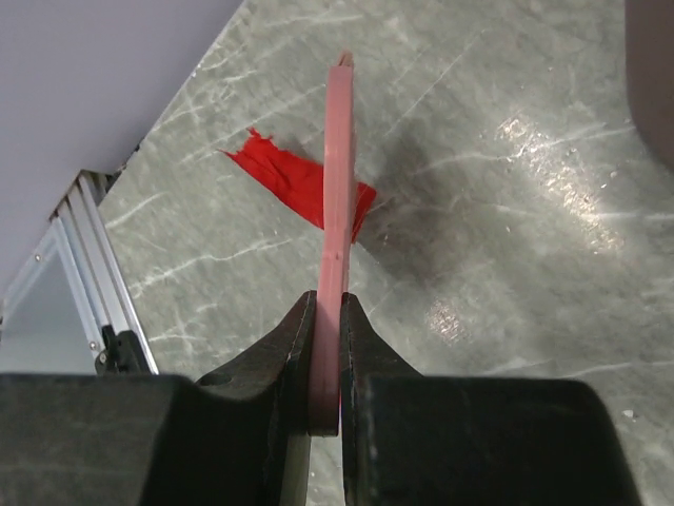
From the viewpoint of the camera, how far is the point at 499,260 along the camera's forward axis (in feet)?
0.792

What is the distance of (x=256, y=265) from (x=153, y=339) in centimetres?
15.6

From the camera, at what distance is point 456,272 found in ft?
0.835

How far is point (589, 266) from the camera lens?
0.715ft

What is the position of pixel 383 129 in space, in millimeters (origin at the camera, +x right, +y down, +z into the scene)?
(27, -83, 283)

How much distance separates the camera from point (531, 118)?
0.235m

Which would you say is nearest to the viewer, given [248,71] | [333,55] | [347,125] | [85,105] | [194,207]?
[347,125]

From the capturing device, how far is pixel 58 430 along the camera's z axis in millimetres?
30

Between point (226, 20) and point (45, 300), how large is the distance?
1.342 ft

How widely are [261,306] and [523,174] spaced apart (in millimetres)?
215

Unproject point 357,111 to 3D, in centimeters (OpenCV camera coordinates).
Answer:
(0.9, -9.9, 29.5)

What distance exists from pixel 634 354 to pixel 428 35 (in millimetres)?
223

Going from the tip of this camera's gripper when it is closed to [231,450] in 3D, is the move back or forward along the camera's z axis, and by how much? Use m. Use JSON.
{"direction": "back", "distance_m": 0.105}

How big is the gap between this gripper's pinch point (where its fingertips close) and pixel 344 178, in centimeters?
4.7

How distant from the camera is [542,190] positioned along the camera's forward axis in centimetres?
23.1

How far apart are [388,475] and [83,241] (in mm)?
544

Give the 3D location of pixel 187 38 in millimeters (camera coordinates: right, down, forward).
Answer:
(-150, -203, 394)

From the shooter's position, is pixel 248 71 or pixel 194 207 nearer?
pixel 248 71

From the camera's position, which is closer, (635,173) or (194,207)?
(635,173)

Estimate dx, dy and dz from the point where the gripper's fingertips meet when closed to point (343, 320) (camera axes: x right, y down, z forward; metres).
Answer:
(0.005, 0.000, -0.038)

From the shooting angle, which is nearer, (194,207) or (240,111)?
(240,111)

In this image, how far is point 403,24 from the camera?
278mm

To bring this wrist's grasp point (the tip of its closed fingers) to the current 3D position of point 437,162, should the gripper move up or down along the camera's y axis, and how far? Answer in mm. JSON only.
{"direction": "up", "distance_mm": 74}

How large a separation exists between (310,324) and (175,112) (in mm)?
365

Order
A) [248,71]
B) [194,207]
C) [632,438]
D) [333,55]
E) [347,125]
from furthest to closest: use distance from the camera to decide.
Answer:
[194,207], [248,71], [333,55], [632,438], [347,125]

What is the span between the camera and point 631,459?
0.205 meters

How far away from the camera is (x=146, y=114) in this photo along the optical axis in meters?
0.446
